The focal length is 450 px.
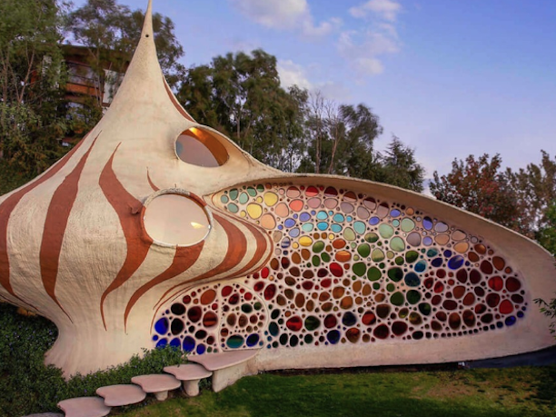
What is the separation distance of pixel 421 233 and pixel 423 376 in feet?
9.85

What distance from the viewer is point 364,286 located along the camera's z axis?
9.73 meters

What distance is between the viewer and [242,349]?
879 cm

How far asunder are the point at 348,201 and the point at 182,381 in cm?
518

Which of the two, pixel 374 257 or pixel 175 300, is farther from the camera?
pixel 374 257

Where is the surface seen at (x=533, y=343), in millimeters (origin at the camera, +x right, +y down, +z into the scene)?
(5388, 2859, 9723)

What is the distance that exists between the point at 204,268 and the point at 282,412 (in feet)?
8.87

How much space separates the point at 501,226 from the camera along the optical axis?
960 centimetres

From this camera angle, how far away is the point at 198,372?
730 cm

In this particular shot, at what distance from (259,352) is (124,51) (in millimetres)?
16977

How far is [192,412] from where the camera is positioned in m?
6.88

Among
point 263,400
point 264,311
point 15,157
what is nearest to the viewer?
point 263,400

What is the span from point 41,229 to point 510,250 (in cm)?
937

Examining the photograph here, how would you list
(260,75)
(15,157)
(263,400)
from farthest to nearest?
1. (260,75)
2. (15,157)
3. (263,400)

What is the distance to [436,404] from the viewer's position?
752 centimetres

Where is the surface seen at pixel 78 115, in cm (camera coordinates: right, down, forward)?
(-895, -416, 1958)

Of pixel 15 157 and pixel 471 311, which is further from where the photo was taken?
pixel 15 157

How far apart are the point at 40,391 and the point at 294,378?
4490mm

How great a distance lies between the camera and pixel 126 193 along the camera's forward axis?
7.72m

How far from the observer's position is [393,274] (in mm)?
9907

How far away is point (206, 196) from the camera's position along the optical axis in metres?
9.18

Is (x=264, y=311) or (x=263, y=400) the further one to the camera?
(x=264, y=311)

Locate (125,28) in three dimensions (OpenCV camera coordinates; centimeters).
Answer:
(-740, -874, 2132)
